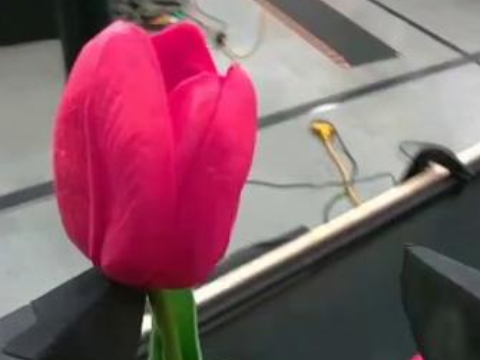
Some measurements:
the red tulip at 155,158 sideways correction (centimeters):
left 2.3
